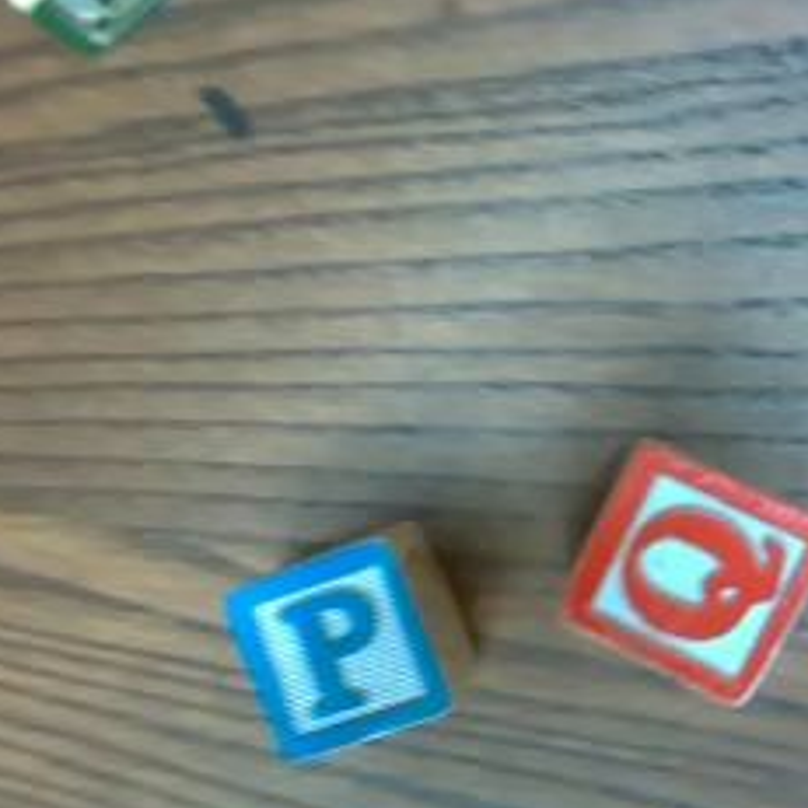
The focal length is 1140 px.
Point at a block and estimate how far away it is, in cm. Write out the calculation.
Position in the image: (701, 564)
Edges: (599, 525), (793, 622)
Size in the image = √((793 - 599)² + (622 - 525)²) = 217 px
Actual size ≈ 2.9 cm
Distance = focal length · actual size / size in the image = 1140 · 2.9 / 217 = 15.2 cm
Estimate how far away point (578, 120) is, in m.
0.191
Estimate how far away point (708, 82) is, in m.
0.184
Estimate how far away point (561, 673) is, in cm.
19.8
